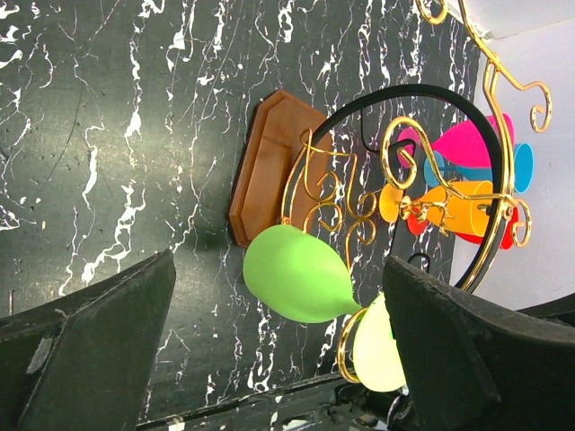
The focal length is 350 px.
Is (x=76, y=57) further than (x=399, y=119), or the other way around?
(x=76, y=57)

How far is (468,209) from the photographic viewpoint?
0.496 meters

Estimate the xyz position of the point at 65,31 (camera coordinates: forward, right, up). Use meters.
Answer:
(0.329, -0.205, 0.176)

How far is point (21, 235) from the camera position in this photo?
0.326 metres

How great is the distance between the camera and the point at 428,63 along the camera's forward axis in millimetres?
676

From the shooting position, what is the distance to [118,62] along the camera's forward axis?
0.359 meters

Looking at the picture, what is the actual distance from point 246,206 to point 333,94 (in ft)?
0.762

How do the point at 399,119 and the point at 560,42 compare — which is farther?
the point at 560,42

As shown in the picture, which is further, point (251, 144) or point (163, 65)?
point (251, 144)

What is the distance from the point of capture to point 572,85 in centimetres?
69.4

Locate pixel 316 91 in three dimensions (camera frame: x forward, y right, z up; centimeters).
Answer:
(51.9, 5.3, 18.7)

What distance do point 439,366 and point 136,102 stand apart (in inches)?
14.92

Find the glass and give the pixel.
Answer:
[296, 274]

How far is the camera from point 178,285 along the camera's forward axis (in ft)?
1.387

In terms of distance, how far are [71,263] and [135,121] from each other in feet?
0.528

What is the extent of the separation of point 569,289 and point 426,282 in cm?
75.3

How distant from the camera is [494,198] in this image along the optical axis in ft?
0.877

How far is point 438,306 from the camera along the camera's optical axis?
9.5 centimetres
